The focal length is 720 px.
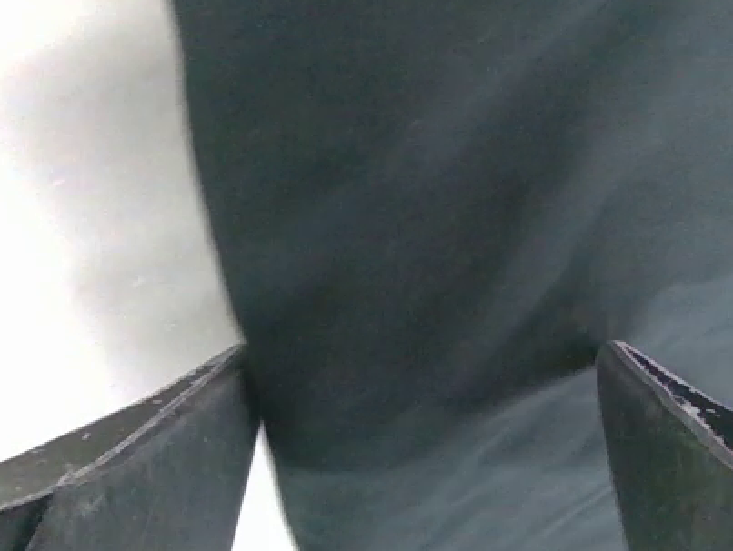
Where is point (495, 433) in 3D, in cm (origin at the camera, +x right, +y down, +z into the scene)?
(2.9, 3.5, 15.8)

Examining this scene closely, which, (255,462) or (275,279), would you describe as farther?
(255,462)

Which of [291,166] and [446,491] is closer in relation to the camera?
[291,166]

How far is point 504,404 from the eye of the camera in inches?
6.12

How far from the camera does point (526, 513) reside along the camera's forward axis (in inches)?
7.09

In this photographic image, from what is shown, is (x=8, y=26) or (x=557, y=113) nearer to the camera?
(x=8, y=26)

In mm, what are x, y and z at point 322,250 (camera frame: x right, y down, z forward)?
(-7, -5, 129)

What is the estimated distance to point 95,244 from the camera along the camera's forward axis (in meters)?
0.127

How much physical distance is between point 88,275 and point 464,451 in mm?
85

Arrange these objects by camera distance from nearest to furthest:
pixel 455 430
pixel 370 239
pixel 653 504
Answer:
pixel 653 504
pixel 370 239
pixel 455 430

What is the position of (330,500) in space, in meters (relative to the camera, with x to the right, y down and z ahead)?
(-0.007, 0.048, 0.156)

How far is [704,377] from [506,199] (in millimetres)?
91

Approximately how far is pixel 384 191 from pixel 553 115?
35 mm

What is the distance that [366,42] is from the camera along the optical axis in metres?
0.113

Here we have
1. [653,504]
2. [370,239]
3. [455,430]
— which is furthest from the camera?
[455,430]

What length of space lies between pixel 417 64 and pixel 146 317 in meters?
0.068

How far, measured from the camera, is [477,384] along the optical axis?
0.150 meters

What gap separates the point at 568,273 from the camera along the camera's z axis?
147 millimetres

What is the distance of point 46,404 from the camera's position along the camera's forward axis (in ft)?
0.456

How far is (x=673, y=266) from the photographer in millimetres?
157

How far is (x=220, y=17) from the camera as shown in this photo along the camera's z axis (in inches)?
4.21

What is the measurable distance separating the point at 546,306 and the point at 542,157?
0.033m

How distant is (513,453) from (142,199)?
0.098m
